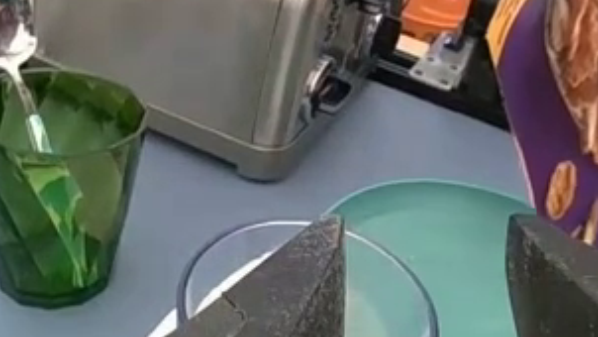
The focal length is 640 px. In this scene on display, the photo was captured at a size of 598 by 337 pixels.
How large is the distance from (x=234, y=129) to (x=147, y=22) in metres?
0.103

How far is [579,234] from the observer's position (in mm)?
289

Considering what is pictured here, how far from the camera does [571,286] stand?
77 mm

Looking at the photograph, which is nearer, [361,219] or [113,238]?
[113,238]

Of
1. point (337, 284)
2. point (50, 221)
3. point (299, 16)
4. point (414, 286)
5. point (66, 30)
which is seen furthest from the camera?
point (66, 30)

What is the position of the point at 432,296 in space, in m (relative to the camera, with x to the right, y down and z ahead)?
(0.091, 0.086, 0.432)

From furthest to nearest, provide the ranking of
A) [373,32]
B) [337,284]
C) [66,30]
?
[373,32] > [66,30] > [337,284]

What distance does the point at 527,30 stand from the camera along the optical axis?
0.371 m

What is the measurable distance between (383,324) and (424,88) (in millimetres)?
518

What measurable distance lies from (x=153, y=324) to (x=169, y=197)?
12.2 centimetres

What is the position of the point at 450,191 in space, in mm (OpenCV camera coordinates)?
(119, 18, 495)

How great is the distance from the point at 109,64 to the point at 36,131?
0.570ft

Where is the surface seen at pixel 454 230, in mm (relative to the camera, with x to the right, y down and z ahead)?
(120, 48, 484)

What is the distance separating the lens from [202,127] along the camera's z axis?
0.519 m

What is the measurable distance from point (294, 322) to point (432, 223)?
0.429 meters

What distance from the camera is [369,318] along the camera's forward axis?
0.240 metres

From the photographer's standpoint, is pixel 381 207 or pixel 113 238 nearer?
pixel 113 238

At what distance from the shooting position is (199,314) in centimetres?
7.2

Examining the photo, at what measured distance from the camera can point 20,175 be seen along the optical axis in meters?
0.328

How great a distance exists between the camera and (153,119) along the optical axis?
0.535 m

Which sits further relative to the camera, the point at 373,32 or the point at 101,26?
the point at 373,32

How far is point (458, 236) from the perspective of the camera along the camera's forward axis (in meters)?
0.480
